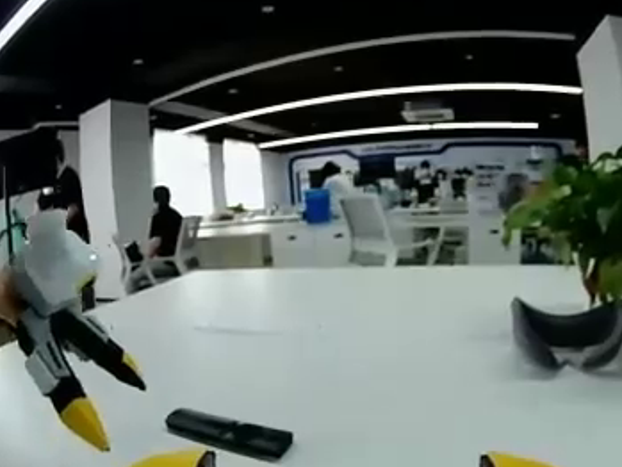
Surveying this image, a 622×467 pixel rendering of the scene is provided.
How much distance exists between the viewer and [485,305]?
683 mm

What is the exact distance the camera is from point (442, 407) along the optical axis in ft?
1.177

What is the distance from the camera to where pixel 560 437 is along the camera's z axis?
25.9cm

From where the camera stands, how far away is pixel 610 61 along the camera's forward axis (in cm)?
198.4

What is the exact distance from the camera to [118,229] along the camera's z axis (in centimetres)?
361.3

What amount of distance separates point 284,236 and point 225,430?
2662mm

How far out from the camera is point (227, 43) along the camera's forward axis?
2.997m

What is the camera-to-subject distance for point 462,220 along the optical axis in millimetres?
2659

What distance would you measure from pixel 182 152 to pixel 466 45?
11.938 feet

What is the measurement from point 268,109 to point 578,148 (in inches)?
158.24

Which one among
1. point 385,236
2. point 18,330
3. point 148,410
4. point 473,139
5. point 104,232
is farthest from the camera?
point 473,139

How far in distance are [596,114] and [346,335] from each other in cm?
328.1

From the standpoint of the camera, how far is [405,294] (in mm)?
815

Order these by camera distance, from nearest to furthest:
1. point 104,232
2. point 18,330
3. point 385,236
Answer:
1. point 18,330
2. point 385,236
3. point 104,232

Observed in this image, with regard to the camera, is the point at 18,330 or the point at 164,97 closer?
the point at 18,330

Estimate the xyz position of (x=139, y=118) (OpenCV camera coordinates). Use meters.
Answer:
(-1.970, -1.356, 3.892)

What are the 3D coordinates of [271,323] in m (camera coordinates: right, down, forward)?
(-0.076, 0.171, 0.704)

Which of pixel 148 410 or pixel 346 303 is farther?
pixel 346 303

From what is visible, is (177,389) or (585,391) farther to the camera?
(177,389)

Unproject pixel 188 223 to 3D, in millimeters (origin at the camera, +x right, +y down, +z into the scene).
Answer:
(-991, -92, 2932)

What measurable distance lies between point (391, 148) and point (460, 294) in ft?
13.047

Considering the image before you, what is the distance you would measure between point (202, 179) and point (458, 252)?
3.464 meters

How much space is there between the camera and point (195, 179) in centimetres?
481.2
